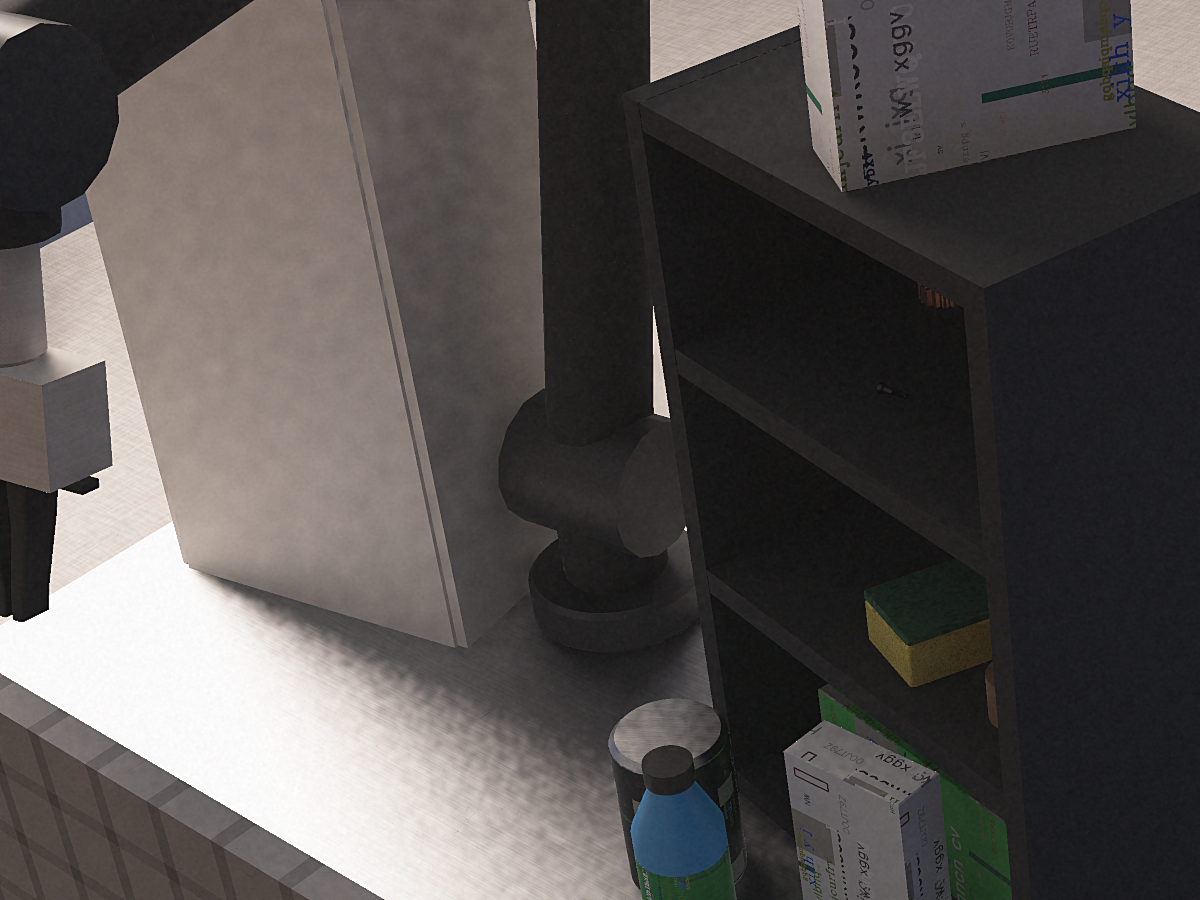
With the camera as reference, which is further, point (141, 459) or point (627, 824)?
point (141, 459)

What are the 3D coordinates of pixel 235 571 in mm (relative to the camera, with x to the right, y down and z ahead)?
(-277, 92, 2089)

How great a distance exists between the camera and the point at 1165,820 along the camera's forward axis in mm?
1537

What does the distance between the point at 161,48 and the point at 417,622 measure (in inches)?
24.46

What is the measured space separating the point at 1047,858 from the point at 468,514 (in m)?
0.589

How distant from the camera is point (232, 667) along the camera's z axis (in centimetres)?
199.9

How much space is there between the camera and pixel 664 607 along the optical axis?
1.933 meters

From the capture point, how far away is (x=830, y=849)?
62.04 inches

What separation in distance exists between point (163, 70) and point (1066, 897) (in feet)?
2.661

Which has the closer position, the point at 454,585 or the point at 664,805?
the point at 664,805

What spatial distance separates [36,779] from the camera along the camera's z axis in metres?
1.369

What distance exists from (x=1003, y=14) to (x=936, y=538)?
0.894 ft

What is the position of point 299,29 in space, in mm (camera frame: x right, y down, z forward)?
(-191, -267, 1746)

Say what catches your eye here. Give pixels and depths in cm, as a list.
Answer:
- bottle [679,833]: 158.1 cm

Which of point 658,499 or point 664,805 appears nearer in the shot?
point 664,805

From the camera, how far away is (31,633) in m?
2.075

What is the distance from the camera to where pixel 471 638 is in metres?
1.980

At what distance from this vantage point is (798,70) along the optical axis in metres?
1.547
